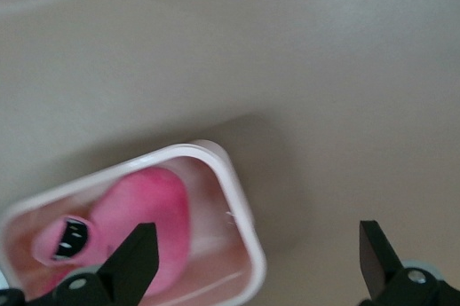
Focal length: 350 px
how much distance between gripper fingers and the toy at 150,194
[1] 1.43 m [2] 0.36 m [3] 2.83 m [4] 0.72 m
[2] 0.36 m

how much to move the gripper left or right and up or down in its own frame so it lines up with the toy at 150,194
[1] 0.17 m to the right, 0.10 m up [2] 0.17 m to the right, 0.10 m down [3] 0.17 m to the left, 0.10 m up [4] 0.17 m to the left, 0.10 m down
[4] 0.17 m to the left, 0.10 m down

